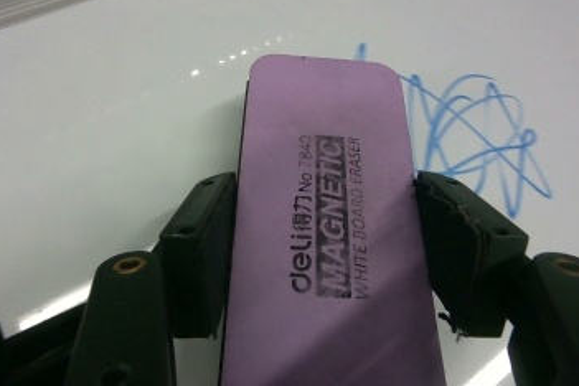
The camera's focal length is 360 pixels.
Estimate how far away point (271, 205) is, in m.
0.086
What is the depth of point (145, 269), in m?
0.064
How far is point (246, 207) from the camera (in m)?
0.085
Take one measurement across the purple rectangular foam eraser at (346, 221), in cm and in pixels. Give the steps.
Real size ≈ 4.4 cm
Edges: (236, 221), (418, 221)
Size in the image = 418 - 236 = 182 px
